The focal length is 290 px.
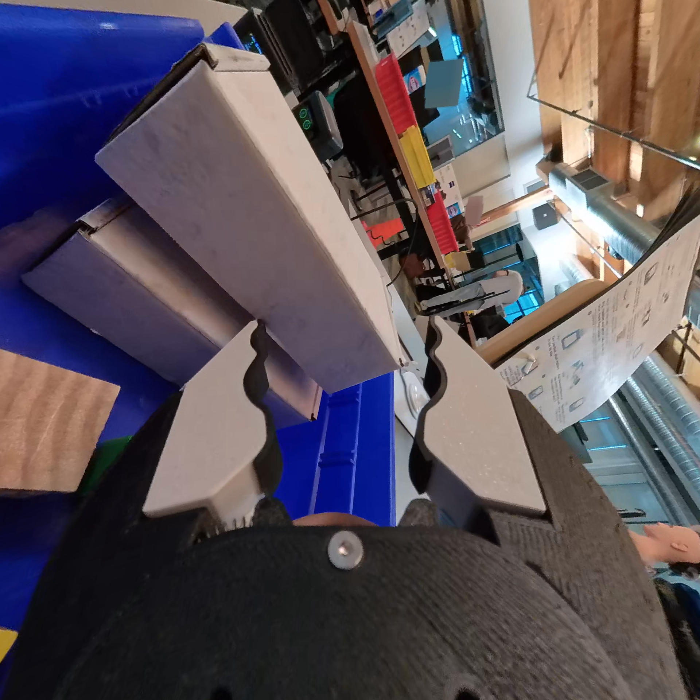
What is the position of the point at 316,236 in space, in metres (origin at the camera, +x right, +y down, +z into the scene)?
(-0.014, -0.047, 0.122)

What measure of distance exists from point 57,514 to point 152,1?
398 millimetres

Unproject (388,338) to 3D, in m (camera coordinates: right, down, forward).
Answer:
(0.022, -0.006, 0.165)

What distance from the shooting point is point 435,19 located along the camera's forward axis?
4742 mm

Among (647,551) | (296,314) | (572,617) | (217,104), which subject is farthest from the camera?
(647,551)

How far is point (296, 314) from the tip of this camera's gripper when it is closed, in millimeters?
28

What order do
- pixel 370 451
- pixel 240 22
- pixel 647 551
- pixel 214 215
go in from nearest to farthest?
pixel 214 215 → pixel 370 451 → pixel 240 22 → pixel 647 551

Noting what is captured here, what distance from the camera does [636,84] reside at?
3.819 metres

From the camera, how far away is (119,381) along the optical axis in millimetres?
153

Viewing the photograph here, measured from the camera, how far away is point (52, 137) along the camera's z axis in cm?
10.7

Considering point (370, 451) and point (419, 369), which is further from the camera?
point (419, 369)

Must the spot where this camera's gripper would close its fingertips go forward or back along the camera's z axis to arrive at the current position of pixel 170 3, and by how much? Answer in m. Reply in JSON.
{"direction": "forward", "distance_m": 0.123}

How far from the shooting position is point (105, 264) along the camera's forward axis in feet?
0.381

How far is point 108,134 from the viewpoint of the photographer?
12.9 cm

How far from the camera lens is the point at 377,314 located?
161 millimetres

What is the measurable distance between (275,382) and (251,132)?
0.376 ft

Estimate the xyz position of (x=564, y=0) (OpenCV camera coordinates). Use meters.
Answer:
(3.149, -5.123, 4.310)

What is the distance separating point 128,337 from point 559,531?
181 mm

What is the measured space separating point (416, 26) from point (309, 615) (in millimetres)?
4761

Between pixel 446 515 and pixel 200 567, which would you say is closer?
pixel 200 567

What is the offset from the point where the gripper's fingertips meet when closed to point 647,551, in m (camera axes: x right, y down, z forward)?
(1.516, 1.042, 1.343)

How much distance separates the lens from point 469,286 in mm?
2846

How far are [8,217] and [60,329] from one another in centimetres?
5.0

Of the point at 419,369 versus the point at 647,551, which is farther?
the point at 647,551

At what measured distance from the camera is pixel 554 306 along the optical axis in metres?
0.385

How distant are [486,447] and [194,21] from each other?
0.643 feet

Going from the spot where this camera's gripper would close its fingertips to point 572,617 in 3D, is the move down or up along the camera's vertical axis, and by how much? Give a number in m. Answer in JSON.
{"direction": "down", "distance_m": 0.054}
